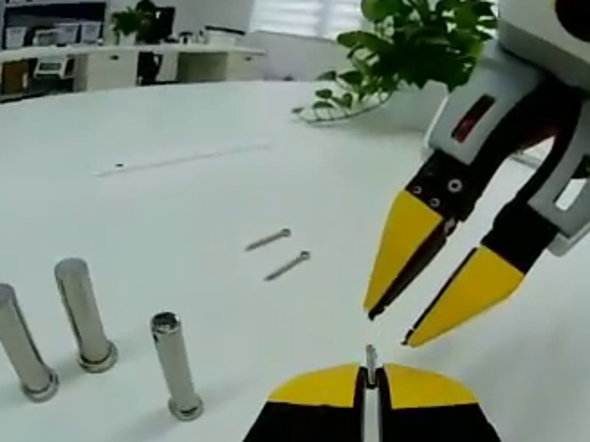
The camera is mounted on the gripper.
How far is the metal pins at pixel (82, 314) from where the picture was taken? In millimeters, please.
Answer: 175 millimeters
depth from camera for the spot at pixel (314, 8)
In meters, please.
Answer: 3.347 meters
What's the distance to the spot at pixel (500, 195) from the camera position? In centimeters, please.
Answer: 52.6 centimeters
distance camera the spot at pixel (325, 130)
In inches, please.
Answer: 28.7 inches
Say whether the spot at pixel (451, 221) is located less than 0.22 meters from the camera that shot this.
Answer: yes
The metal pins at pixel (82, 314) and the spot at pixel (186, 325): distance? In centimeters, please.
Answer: 7.8 centimeters
